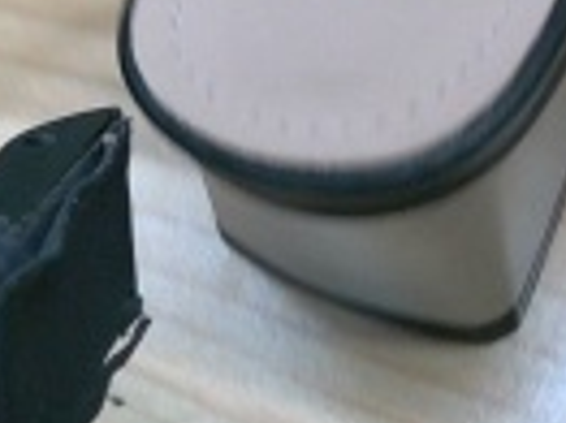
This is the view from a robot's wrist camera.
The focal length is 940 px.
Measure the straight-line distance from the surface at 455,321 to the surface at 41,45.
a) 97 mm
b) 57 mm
a)
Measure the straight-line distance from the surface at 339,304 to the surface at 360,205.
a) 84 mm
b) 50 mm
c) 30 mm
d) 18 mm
b)
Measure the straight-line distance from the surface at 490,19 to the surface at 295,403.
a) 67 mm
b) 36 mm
a)
